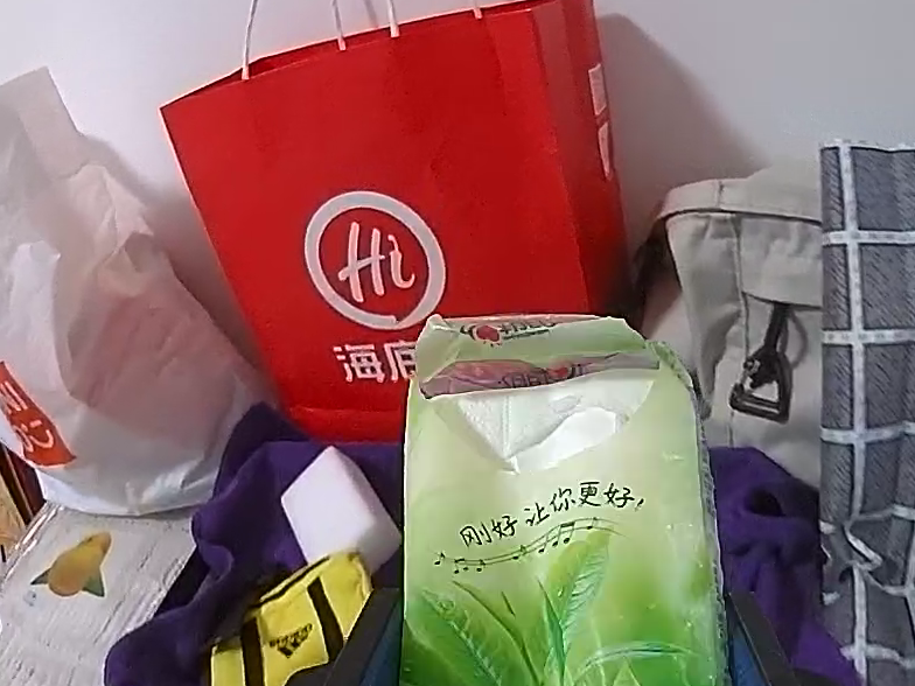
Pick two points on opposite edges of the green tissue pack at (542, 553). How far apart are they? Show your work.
Physical span ~ 4.9 cm
Opposite edges: (403, 553), (718, 553)
Span in pixels = 718 - 403 = 315 px
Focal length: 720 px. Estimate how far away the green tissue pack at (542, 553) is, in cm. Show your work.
Distance from the camera = focal length * physical span / span in pixels = 720 * 4.9 / 315 = 11.2 cm
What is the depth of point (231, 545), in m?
0.402
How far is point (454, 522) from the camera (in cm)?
11.1
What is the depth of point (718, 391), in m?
0.391
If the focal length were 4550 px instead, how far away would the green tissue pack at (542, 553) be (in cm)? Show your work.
Distance from the camera = focal length * physical span / span in pixels = 4550 * 4.9 / 315 = 70.8 cm
